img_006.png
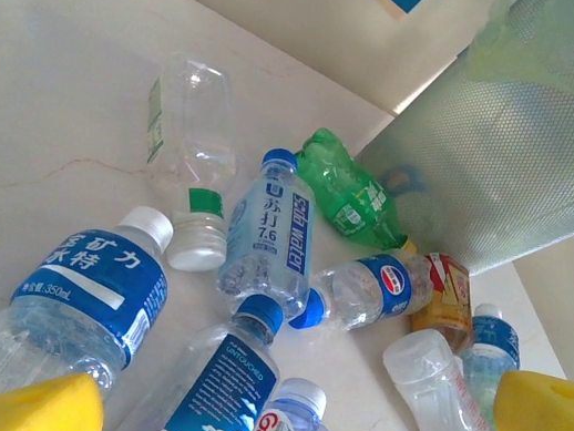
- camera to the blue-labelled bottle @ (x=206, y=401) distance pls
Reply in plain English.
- Approximately 20.7 cm.
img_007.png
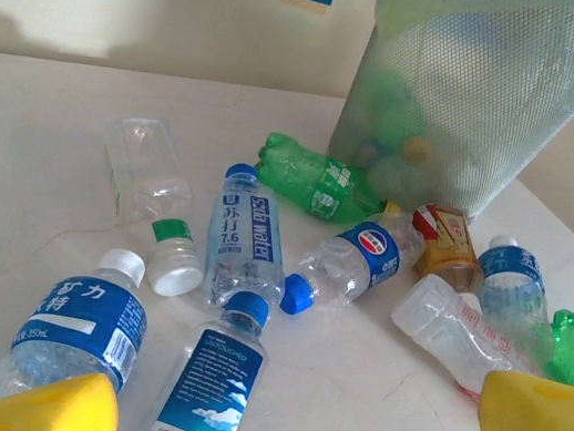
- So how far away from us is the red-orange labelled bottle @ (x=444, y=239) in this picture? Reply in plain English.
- Looks like 42.5 cm.
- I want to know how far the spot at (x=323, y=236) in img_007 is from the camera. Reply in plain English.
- Roughly 45.1 cm from the viewpoint.
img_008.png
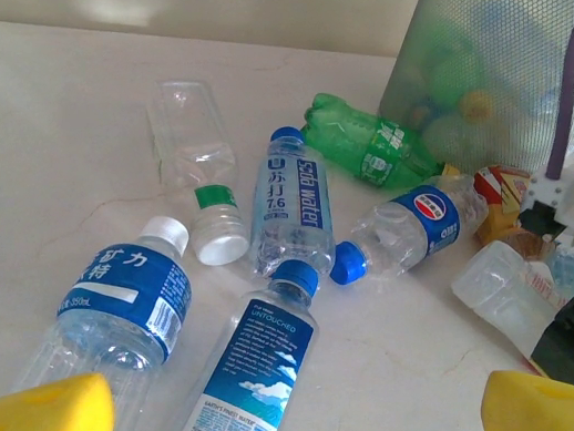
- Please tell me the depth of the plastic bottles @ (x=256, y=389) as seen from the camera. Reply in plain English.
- About 21.1 cm from the camera.
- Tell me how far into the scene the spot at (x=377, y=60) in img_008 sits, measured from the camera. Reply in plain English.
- Roughly 66.9 cm from the viewpoint.
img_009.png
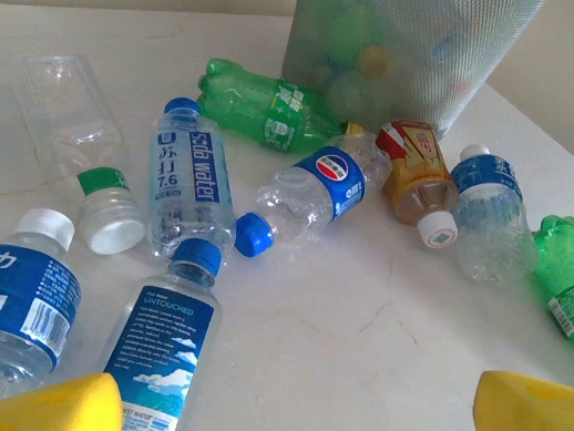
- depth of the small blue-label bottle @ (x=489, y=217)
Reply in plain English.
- Looks like 37.5 cm.
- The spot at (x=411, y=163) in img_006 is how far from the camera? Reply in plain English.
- Estimated at 46.2 cm.
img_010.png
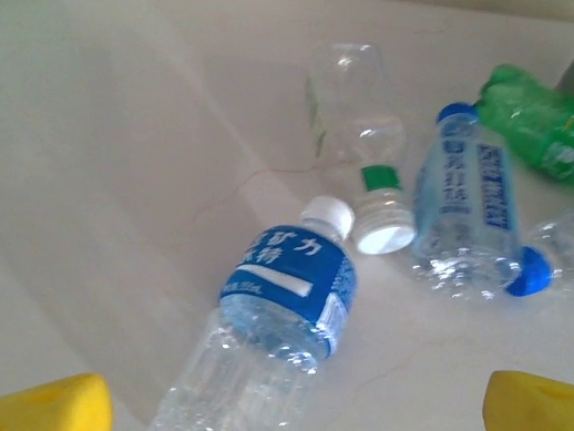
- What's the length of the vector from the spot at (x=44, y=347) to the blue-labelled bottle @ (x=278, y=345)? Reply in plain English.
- Best guess: 12.8 cm.
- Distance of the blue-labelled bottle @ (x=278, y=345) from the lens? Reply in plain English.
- Estimated at 19.3 cm.
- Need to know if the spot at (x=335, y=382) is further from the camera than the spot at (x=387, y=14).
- No.
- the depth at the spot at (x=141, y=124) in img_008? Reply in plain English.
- 42.2 cm, roughly.
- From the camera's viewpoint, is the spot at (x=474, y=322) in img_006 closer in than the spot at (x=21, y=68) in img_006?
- No.
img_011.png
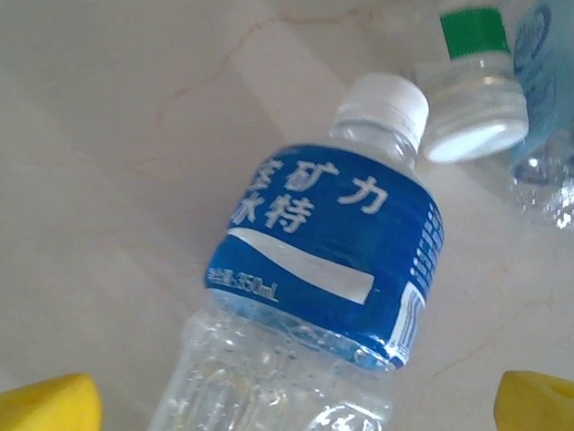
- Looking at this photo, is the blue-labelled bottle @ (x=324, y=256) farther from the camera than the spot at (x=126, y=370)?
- No.
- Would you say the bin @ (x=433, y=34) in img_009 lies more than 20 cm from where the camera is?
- Yes.
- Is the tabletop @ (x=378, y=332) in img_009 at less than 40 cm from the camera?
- Yes.
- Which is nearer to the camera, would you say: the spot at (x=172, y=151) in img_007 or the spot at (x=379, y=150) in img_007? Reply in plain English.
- Closer: the spot at (x=172, y=151) in img_007
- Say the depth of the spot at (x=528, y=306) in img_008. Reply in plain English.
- It's about 30.4 cm away.
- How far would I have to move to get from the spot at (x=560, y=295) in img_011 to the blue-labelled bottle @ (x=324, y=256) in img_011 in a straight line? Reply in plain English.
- approx 12.8 cm
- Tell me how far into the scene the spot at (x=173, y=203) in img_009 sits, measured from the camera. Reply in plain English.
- Roughly 27.7 cm.
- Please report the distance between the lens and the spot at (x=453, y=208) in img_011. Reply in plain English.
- Somewhere near 18.1 cm.
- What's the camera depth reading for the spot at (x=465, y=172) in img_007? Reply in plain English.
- The camera is 45.6 cm from the spot at (x=465, y=172) in img_007.
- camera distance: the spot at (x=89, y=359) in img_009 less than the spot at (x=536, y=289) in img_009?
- Yes.
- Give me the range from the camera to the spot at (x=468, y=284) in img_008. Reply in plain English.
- The depth is 32.9 cm.
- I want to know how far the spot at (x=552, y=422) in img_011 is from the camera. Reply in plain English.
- 7.3 cm or so.
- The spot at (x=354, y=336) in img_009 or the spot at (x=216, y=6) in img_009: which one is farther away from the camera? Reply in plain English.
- Looks like the spot at (x=216, y=6) in img_009.
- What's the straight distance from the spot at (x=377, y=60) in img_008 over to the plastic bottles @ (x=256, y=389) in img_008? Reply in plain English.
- About 57.9 cm, straight-line.
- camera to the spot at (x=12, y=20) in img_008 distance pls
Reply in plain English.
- The camera is 52.3 cm from the spot at (x=12, y=20) in img_008.
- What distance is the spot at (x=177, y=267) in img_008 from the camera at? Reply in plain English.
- Roughly 25.1 cm.
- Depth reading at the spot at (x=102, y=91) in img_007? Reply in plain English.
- I'd say 51.7 cm.
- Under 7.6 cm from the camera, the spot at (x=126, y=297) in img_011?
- No.
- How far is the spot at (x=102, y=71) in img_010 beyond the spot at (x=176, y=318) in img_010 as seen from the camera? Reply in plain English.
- by 12.3 cm
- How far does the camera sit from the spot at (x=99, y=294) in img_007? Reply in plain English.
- About 24.6 cm from the camera.
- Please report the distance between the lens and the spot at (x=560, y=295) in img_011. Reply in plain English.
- Around 17.5 cm.
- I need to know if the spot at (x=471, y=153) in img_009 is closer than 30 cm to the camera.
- No.
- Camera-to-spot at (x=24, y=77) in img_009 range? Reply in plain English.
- Close to 32.6 cm.
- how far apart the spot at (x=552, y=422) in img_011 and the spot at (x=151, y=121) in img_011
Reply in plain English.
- The distance is about 16.4 cm.
